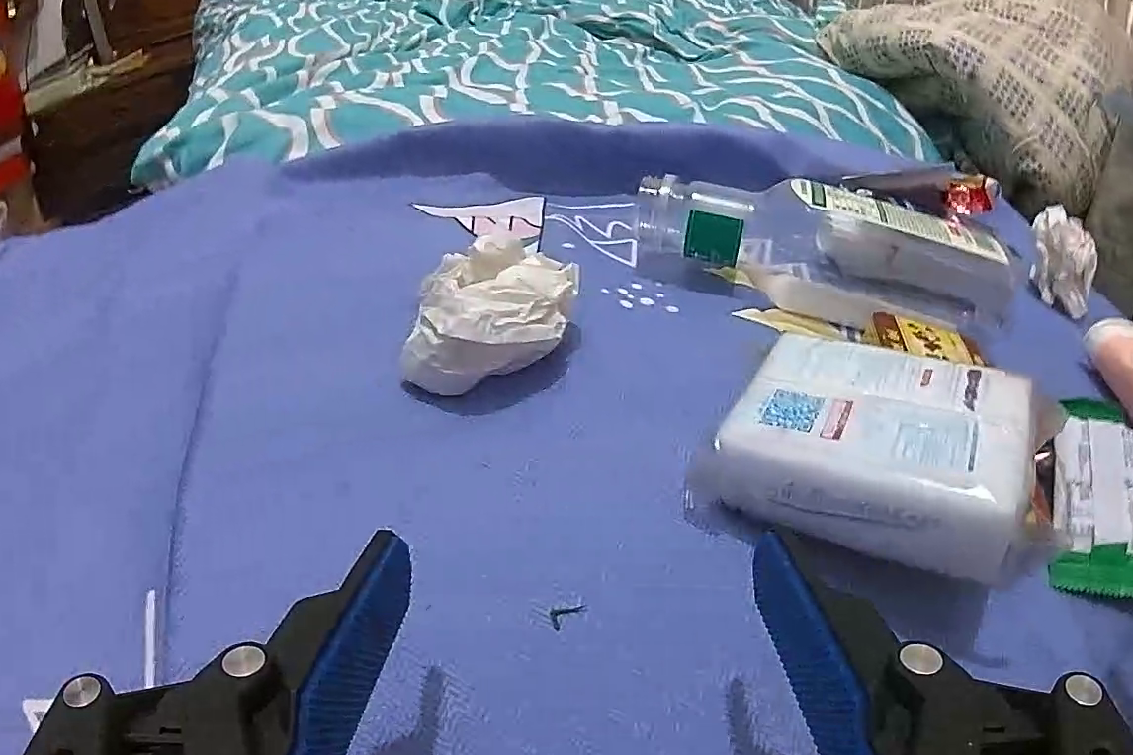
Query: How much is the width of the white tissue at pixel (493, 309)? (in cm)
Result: 5.4 cm.
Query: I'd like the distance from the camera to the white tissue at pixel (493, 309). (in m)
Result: 0.209 m.
